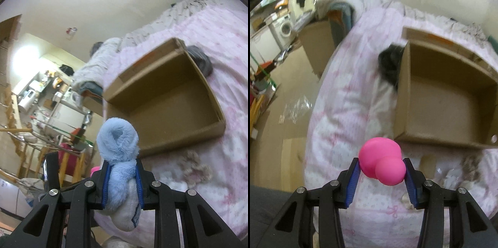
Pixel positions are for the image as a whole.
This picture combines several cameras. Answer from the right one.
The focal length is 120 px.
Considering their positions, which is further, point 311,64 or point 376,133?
point 311,64

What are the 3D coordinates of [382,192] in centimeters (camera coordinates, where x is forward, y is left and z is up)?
(19.1, -1.5, -12.6)

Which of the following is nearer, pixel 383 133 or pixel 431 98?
pixel 383 133

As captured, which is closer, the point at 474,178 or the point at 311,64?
the point at 474,178

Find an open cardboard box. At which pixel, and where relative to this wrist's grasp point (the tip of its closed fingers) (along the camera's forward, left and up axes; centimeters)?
(449,107), offset (13.2, -18.9, 8.8)

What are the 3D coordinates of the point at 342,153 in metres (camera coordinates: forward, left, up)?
(0.223, 0.063, -0.059)

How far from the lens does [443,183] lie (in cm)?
18.6

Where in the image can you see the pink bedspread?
(344, 114)

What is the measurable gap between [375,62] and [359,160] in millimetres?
322

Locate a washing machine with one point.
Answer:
(285,28)

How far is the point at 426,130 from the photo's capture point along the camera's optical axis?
0.797 feet

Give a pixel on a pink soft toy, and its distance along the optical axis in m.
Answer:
(381, 160), 0.098 m

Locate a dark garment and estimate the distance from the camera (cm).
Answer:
(390, 65), 29.3 cm

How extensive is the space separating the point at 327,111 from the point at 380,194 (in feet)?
0.746

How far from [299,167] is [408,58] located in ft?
2.304

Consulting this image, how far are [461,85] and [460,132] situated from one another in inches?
5.47

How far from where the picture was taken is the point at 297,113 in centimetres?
86.1

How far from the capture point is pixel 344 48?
34.7 centimetres

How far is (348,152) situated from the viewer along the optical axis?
0.736ft

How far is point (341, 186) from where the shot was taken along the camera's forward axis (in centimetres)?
7.5

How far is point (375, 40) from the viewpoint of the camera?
0.372 metres

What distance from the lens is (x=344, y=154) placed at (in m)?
0.223
